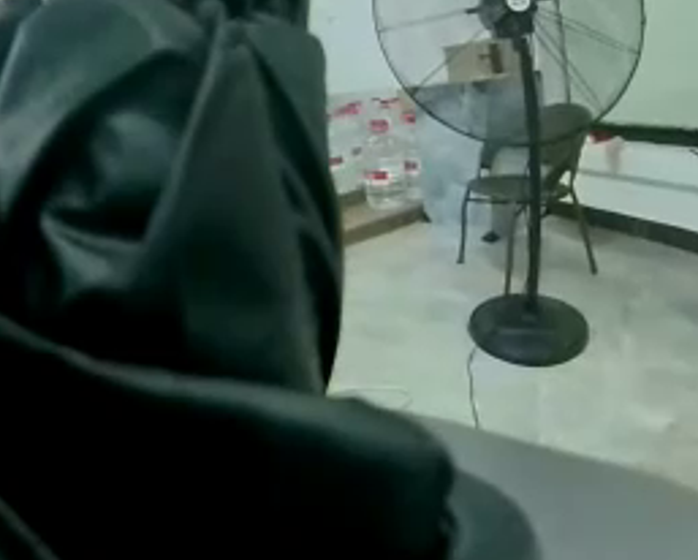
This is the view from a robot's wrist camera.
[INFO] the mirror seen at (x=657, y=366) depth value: Mirror not visible
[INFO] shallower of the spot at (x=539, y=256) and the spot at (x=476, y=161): The spot at (x=539, y=256)
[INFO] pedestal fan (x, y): (x=509, y=20)
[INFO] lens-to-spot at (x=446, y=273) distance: 202 cm
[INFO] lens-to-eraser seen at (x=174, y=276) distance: No eraser in view
